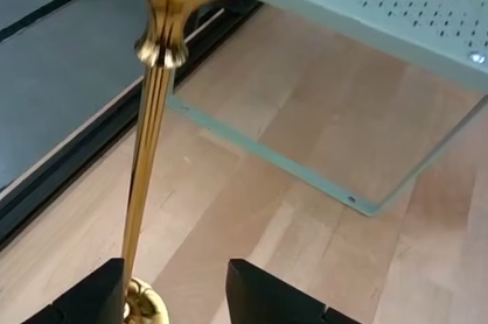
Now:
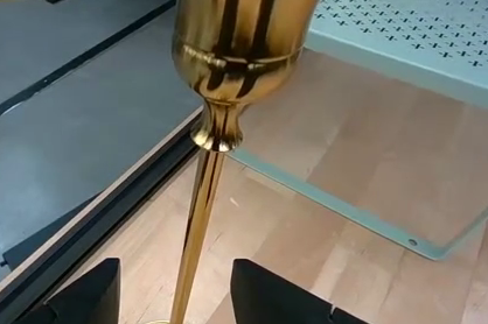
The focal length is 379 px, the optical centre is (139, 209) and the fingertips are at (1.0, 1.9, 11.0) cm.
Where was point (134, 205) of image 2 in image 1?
[86, 161]
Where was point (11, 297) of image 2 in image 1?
out of view
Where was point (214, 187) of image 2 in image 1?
[159, 118]
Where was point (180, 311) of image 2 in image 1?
[128, 262]
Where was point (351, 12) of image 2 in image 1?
out of view
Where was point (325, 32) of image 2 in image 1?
out of view
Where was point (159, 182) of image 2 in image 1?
[112, 138]
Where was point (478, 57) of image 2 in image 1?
[418, 18]
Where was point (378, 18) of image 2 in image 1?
out of view
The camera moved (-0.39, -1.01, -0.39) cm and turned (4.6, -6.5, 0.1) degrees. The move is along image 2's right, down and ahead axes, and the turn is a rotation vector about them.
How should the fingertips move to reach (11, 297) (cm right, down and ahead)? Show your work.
Match in image 1: out of view, so can't triangulate
Depth by eye ≈ 25.7 cm
Right of the camera = (x − centre x) × depth / focal length = (11 − 139) × 25.7 / 379 = -8.7 cm
Down from the camera = (y − centre y) × depth / focal length = (297 − 209) × 25.7 / 379 = 6.0 cm
From the fingertips = (right, down, depth) − fingertips = (-8.7, 6.0, 25.7) − (1.0, 1.9, 11.0) = (-9.7, 4.1, 14.7) cm
Would the fingertips close on that exact spot? no
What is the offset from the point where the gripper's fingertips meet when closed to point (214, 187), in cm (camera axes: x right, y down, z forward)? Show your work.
Match in image 1: (159, 118)
Lens distortion: small
With the camera's turn undone = (159, 118) rotated by (-4.6, 6.5, -0.1) degrees = (202, 149)
Disparity in y = 149 − 187 = -38 px
Pixels from centre = 149 − 209 = -60 px
Depth = (focal length × move down − pixels from centre × move ahead) / disparity = (379 × (-1.01) − (-60) × (-0.39)) / (-38) = (-382.79 − 23.4) / (-38) = -406.19 / (-38) = 10.7 cm
Right of the camera = (x − centre x) × depth / focal length = (214 − 139) × 10.7 / 379 = 2.1 cm
Down from the camera = (y − centre y) × depth / focal length = (187 − 209) × 10.7 / 379 = -0.6 cm
From the fingertips = (right, down, depth) − fingertips = (2.1, -0.6, 10.7) − (1.0, 1.9, 11.0) = (1.1, -2.5, -0.3) cm
Would the fingertips close on that exact spot? no
